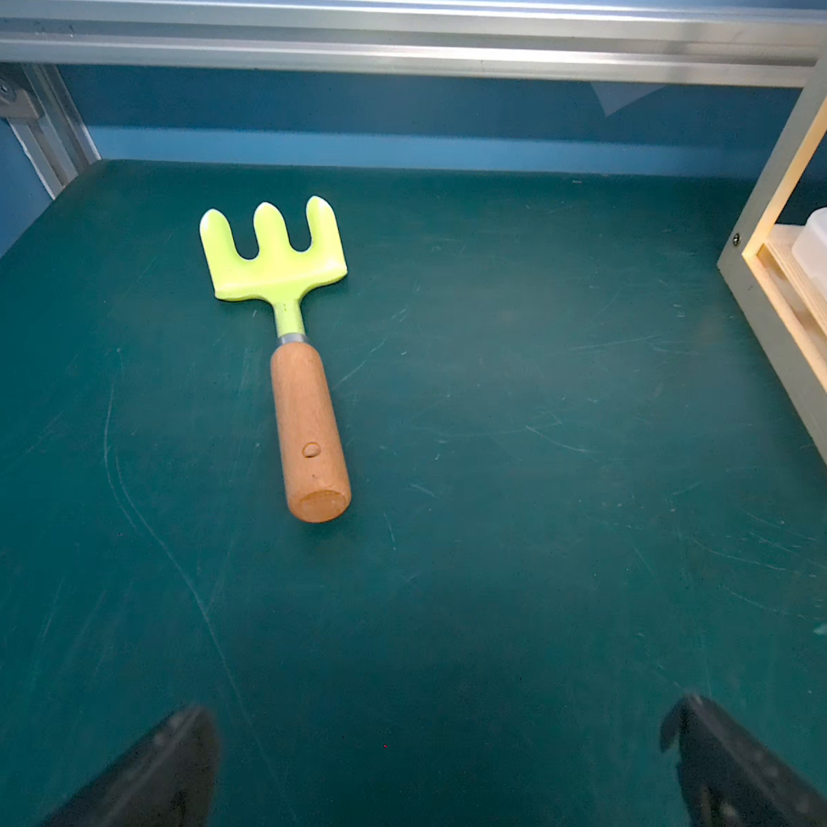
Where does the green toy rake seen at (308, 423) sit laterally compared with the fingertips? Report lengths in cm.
5.1 cm to the left.
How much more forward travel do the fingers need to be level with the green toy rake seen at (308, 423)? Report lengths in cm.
Around 9.4 cm.
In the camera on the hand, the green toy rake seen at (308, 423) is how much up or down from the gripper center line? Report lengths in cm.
1.3 cm up.
